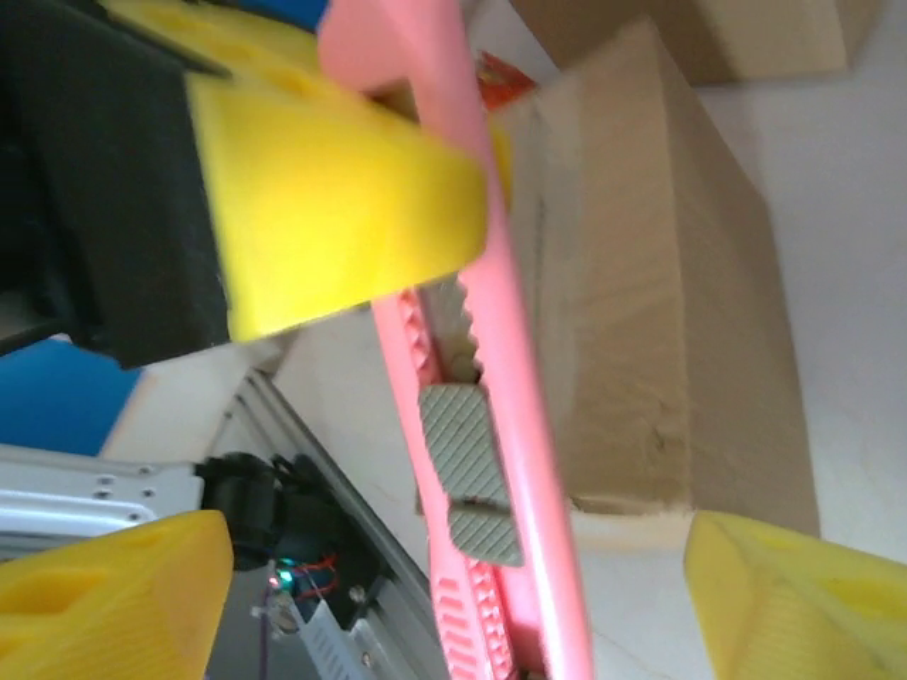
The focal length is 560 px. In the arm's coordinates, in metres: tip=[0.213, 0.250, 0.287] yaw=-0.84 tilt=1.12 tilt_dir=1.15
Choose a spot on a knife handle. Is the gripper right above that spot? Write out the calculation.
Knife handle: pixel (475, 468)
Spot straight below the gripper: (490, 545)
Error right in the image ~ 0.004 m
Error up in the image ~ 0.012 m
Image right, in the arm's axes = (cos(yaw), sin(yaw)) = (cos(-0.84), sin(-0.84)) = (0.667, -0.745)
Image up, in the arm's axes = (-sin(yaw), cos(yaw)) = (0.745, 0.667)
Move = error right * image right + error up * image up = 0.004 * (0.667, -0.745) + 0.012 * (0.745, 0.667) = (0.012, 0.005) m
New position = tip + move = (0.213, 0.250) + (0.012, 0.005) = (0.225, 0.255) m
Distance to move = sqrt(0.012**2 + 0.005**2) = 0.013 m
Lined up (within 0.02 m)? 0.013 < 0.02, so yes
